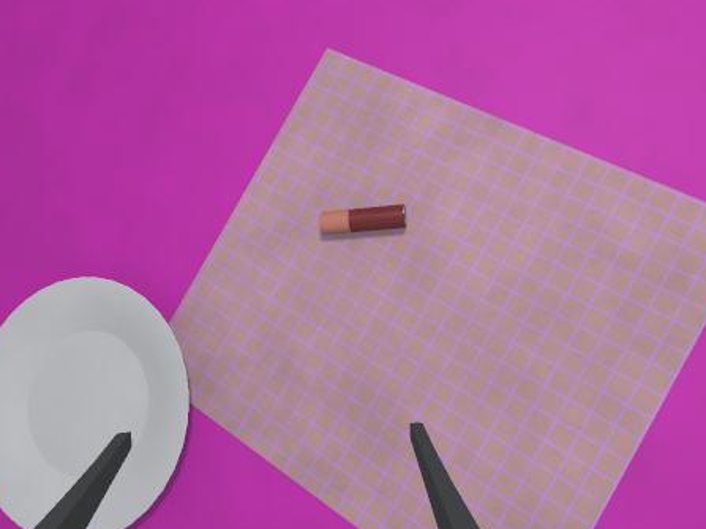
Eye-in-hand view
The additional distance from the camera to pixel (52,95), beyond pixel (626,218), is 0.126 m.
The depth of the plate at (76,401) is 0.450 m.
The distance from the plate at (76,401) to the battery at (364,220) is 0.292 m.
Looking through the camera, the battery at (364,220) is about 0.405 m away.
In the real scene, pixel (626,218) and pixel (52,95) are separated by 0.524 m, point to point.
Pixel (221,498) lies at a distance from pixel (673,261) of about 0.368 m.
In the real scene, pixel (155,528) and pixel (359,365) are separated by 0.210 m, point to point.
